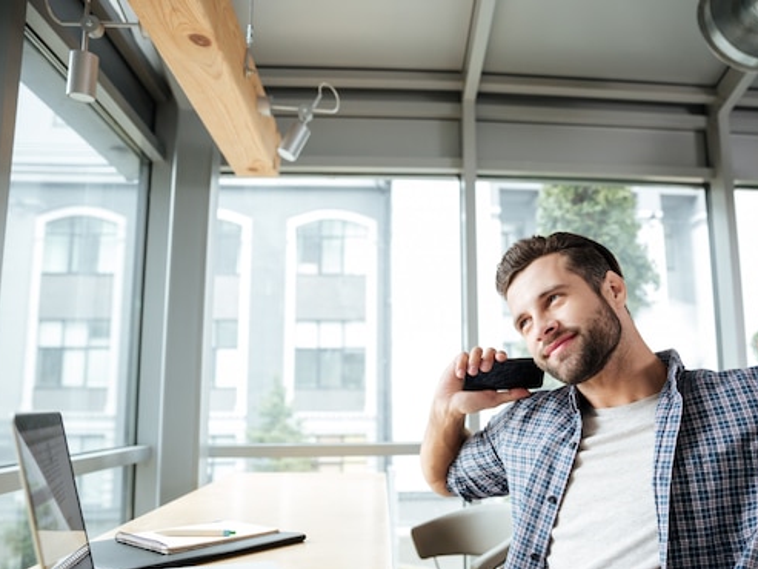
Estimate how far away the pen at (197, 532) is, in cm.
152.1
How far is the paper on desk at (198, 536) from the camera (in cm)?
148.2
